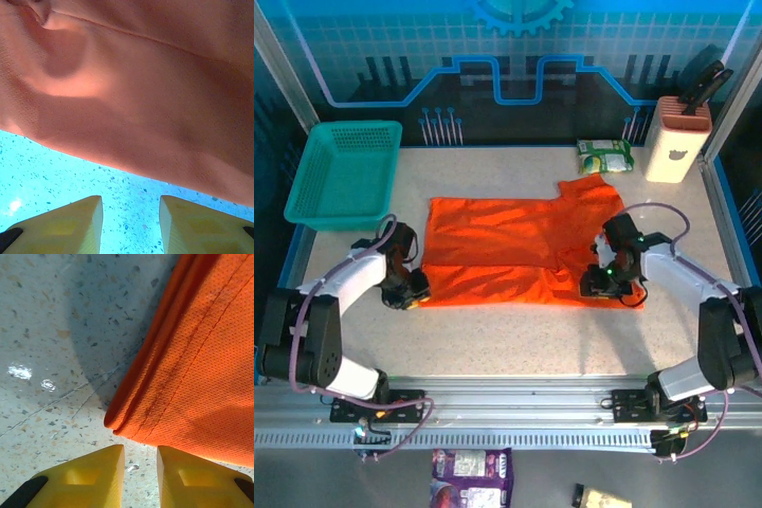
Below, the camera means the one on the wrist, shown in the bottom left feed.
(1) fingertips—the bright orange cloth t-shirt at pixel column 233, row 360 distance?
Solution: 6.3cm.
